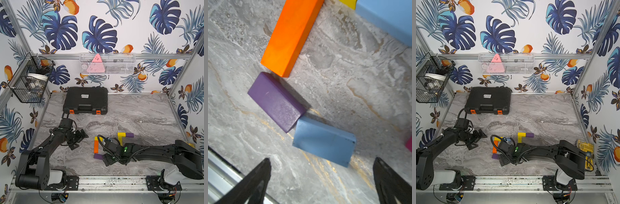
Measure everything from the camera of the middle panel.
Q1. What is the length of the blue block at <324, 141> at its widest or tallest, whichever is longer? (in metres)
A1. ~0.060 metres

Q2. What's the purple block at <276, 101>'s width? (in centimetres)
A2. ~3.1 centimetres

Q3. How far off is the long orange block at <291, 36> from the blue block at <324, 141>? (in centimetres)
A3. ~10.1 centimetres

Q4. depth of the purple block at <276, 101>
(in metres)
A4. ~0.119 metres

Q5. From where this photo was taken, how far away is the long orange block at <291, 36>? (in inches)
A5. ~4.4 inches

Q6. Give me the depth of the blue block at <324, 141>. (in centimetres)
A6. ~11.3 centimetres

